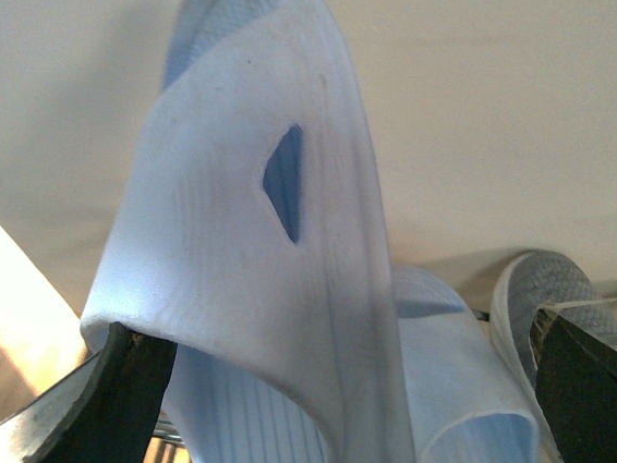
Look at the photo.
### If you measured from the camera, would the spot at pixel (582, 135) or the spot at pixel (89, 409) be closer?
the spot at pixel (89, 409)

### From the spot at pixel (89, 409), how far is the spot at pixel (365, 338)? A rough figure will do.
approximately 67 millimeters

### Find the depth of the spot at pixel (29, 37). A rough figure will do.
approximately 222 millimeters

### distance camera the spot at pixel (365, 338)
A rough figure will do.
approximately 114 millimeters

